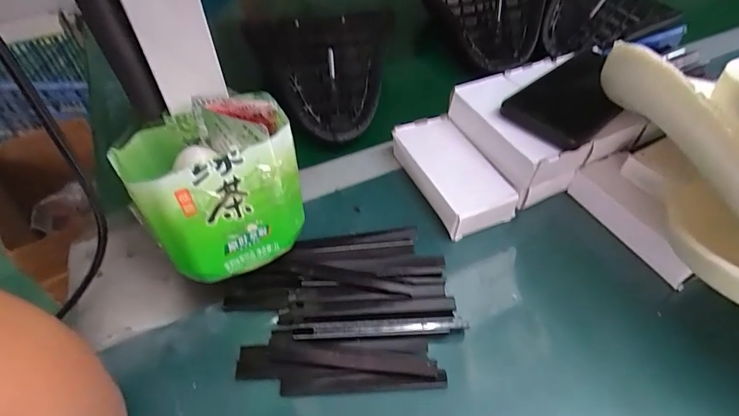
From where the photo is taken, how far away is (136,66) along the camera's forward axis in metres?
0.25

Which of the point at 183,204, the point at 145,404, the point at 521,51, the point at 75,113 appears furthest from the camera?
the point at 75,113

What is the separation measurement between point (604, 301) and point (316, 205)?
0.972 feet

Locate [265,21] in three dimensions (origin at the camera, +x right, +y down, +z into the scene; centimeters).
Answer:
(-14.2, -25.2, 55.6)

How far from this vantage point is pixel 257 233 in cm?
28.0

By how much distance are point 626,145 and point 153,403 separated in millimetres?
454

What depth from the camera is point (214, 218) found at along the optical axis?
0.26 meters

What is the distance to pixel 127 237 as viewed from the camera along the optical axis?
1.171 ft

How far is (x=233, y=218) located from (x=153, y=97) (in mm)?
97

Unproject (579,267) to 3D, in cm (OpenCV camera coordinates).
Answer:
(21.1, 6.0, 41.9)

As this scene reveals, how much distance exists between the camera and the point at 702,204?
31.1 centimetres

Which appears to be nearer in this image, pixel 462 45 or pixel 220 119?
pixel 220 119

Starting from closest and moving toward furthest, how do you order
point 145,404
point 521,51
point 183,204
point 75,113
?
point 183,204 → point 145,404 → point 521,51 → point 75,113

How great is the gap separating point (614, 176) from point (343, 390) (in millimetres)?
303

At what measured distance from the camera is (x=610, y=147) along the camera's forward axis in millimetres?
387

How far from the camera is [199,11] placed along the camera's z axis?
0.24m

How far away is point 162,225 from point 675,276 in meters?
0.38

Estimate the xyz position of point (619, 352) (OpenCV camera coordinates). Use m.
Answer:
(0.240, 0.139, 0.400)

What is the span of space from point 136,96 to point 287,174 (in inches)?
4.39

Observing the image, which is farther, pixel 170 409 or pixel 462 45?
pixel 462 45

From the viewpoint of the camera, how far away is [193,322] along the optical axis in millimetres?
313

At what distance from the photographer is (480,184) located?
1.241 ft

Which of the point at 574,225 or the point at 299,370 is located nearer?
the point at 299,370
